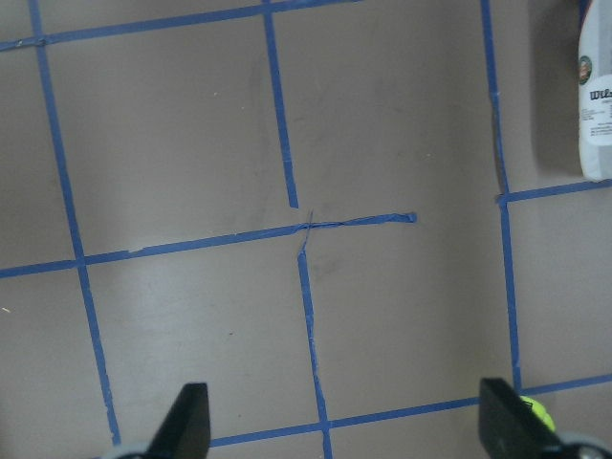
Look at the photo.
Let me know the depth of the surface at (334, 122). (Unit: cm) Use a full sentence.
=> The surface at (334, 122) sits 49 cm from the camera.
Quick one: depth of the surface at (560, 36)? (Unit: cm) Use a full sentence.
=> From where the picture was taken, the surface at (560, 36) is about 49 cm away.
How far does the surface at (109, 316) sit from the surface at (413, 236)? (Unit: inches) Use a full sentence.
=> Measured in 3D, the distance from the surface at (413, 236) to the surface at (109, 316) is 14 in.
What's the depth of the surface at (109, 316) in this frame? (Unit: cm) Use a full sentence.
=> Relative to the camera, the surface at (109, 316) sits at a depth of 51 cm.
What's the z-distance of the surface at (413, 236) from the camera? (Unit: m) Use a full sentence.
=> From where the picture was taken, the surface at (413, 236) is about 0.52 m away.
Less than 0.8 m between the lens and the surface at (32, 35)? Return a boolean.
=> true
